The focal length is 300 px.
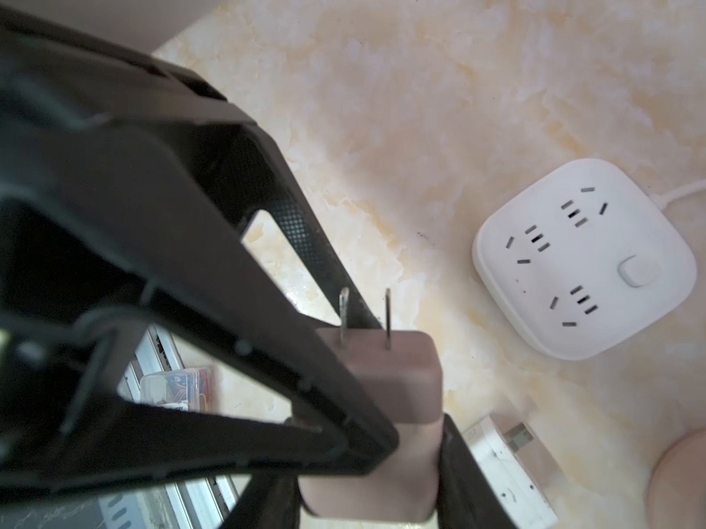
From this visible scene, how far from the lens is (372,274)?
23.6cm

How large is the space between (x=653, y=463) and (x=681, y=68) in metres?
0.243

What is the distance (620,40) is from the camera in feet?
0.673

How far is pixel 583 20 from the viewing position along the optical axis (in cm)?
21.4

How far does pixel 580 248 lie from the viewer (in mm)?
170

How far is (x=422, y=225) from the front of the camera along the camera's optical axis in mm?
229

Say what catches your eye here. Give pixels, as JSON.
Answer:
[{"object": "prongs", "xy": [387, 315]}]

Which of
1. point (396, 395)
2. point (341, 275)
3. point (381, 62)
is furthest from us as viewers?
point (381, 62)

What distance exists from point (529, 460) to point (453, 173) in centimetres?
19.4

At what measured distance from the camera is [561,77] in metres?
0.213

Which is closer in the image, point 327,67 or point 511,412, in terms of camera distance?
point 511,412

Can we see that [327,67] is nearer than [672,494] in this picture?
No

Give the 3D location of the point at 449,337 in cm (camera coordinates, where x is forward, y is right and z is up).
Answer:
(21.3, 7.1, -5.0)

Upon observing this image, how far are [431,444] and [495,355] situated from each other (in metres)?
0.152

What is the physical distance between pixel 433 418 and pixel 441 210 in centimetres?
17.7

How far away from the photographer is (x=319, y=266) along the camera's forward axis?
97 millimetres

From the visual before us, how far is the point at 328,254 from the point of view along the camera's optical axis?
9.6 cm

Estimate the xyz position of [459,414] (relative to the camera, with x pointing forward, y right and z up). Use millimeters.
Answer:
(205, 75, -99)
